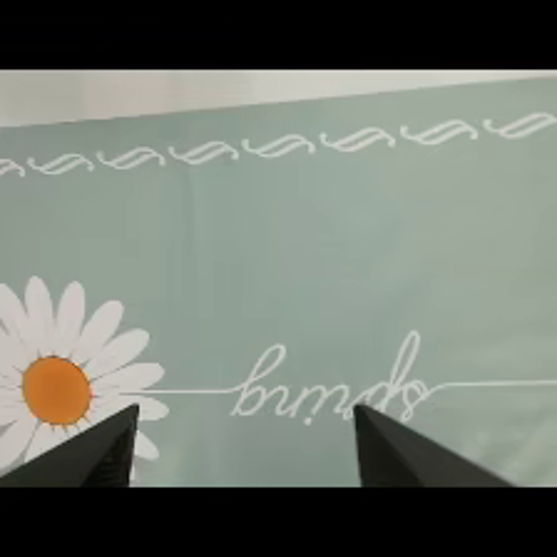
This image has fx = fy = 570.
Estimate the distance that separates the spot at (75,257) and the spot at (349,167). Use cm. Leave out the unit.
14.8
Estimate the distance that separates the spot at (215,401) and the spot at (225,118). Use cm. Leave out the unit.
14.6
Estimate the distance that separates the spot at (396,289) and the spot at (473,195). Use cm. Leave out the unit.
5.6
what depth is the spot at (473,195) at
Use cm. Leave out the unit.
26.7
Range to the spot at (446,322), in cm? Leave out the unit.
28.2
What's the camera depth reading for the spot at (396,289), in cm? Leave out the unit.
28.2
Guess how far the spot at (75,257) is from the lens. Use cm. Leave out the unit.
30.2
